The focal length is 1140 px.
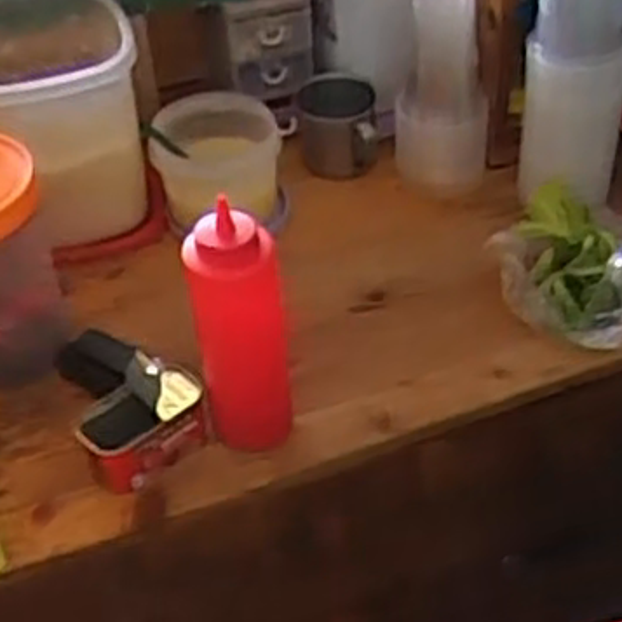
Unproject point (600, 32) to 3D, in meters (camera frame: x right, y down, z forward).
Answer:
(0.270, -0.260, 1.071)

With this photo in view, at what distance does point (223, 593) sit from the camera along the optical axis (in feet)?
3.253

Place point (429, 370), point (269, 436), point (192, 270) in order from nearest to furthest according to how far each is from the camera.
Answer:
point (192, 270) < point (269, 436) < point (429, 370)

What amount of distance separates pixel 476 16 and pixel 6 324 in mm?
518

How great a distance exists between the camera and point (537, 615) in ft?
3.872

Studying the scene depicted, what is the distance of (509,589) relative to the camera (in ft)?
3.770

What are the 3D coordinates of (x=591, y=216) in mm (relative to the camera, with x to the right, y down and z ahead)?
(266, -90, 1076)

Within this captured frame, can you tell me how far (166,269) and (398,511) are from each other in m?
0.333

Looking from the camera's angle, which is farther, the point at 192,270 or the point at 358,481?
the point at 358,481

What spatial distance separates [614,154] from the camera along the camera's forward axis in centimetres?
109.6

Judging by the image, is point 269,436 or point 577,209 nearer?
point 269,436

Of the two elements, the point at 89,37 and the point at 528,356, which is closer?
the point at 528,356

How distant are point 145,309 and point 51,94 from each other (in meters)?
0.211

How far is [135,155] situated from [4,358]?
23.3cm

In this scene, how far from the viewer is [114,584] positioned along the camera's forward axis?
3.039 ft

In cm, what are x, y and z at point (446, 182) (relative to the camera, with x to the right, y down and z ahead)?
(13.9, -13.1, 117.2)

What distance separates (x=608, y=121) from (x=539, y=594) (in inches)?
19.30

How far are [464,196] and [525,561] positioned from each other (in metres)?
0.378

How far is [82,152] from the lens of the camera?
3.519 feet

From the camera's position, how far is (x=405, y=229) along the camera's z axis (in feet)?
3.737

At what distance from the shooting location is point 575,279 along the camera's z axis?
101.8 cm

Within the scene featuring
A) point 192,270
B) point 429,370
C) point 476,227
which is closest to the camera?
point 192,270

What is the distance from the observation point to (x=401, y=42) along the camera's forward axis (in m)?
1.183
